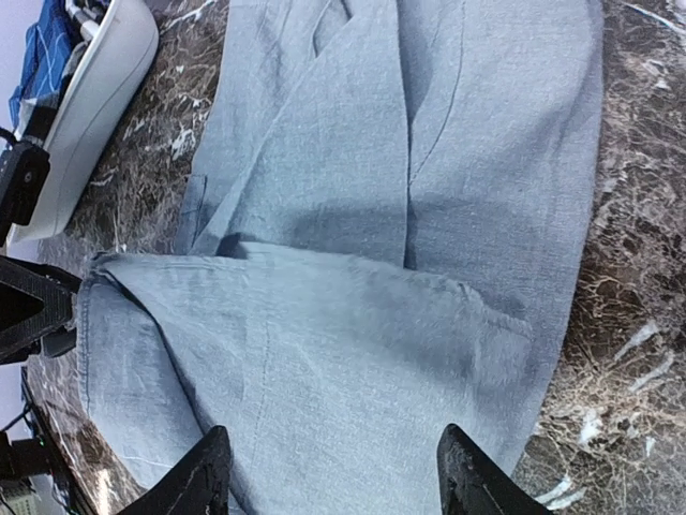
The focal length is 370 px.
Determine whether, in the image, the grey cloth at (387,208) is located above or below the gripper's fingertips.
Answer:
In the image, the grey cloth at (387,208) is above the gripper's fingertips.
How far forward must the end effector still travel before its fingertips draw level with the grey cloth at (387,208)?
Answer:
The grey cloth at (387,208) is 8.5 cm ahead.
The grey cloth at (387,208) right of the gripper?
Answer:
Yes.
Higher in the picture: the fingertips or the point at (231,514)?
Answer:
In the picture, the fingertips appear higher than the point at (231,514).
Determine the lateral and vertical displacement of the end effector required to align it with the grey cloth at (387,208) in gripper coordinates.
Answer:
It's 2.2 cm to the right and 4.0 cm up in the gripper's frame.
